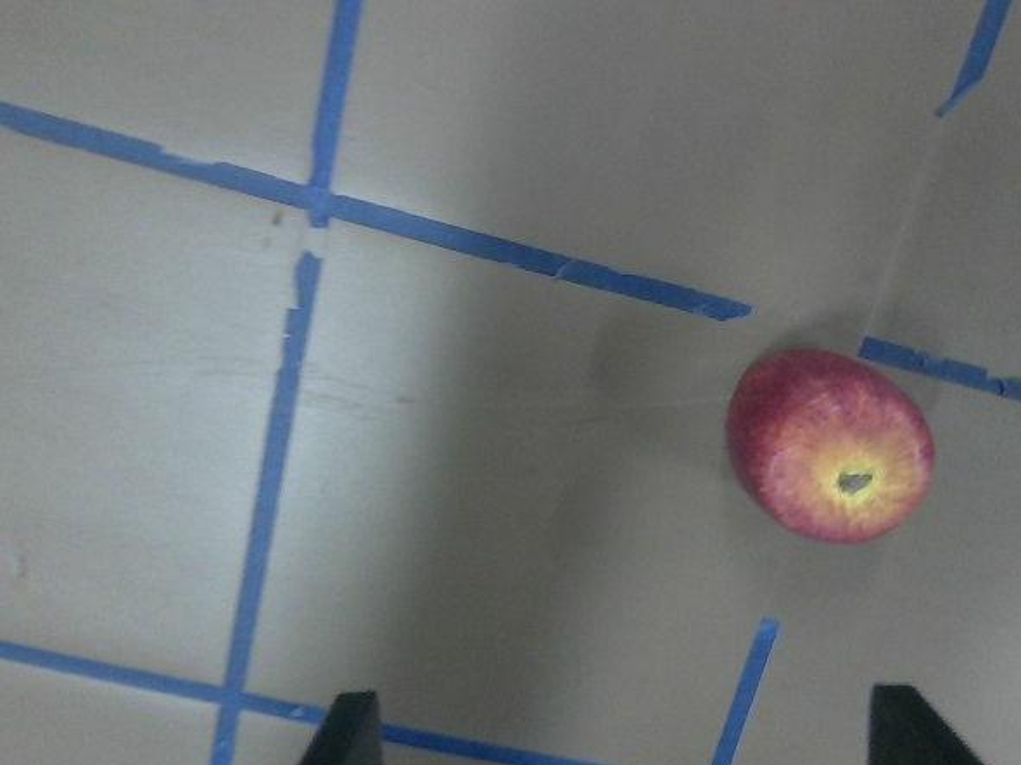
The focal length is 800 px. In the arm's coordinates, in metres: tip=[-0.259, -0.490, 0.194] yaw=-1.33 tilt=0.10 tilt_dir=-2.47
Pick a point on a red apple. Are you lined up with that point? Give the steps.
Red apple: at (831, 448)
Spot straight below the gripper: (569, 456)
Offset right in the image ≈ 0.095 m
Offset up in the image ≈ 0.016 m
Image right, in the arm's axes = (cos(yaw), sin(yaw)) = (cos(-1.33), sin(-1.33)) = (0.238, -0.971)
Image up, in the arm's axes = (-sin(yaw), cos(yaw)) = (0.971, 0.238)
Move = offset right * image right + offset up * image up = 0.095 * (0.238, -0.971) + 0.016 * (0.971, 0.238) = (0.038, -0.088) m
Target = tip + move = (-0.259, -0.490) + (0.038, -0.088) = (-0.221, -0.578) m
Distance to move = sqrt(0.038^2 + (-0.088)^2) = 0.096 m
Lined up (within 0.02 m)? 0.096 >= 0.02, so no
